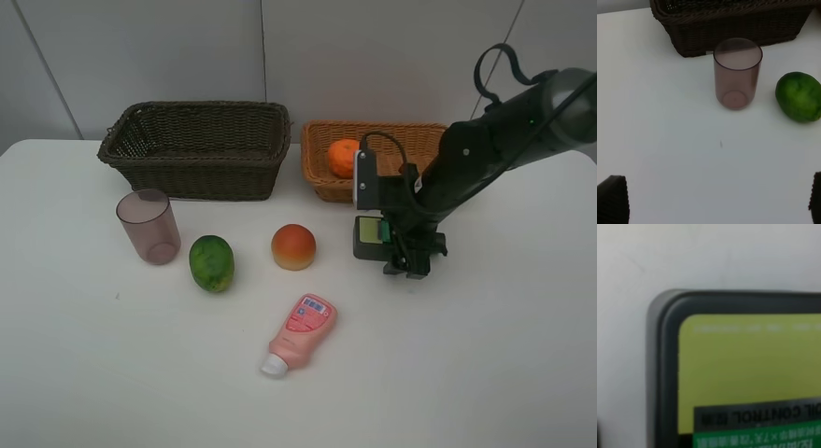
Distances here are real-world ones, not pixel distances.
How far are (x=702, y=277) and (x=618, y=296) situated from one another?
0.104 ft

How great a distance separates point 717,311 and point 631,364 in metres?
0.046

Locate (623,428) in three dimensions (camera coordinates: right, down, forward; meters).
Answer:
(-0.033, 0.036, 0.136)

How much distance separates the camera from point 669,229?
12.6 centimetres

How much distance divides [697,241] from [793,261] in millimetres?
42

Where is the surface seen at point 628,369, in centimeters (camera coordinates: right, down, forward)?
(-3.0, 1.3, 13.2)

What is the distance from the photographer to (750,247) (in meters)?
0.137

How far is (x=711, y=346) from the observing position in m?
0.104

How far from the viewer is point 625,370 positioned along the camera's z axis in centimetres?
13.1

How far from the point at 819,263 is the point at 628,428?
4.14 inches

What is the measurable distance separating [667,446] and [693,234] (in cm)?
7.5

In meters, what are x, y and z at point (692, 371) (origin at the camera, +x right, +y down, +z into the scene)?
(-0.005, 0.011, 0.104)

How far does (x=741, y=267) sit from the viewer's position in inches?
5.44

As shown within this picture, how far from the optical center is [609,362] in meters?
0.129

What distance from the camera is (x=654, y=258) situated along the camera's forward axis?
12.6 centimetres

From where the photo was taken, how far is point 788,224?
0.141 meters

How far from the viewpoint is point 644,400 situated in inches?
5.33
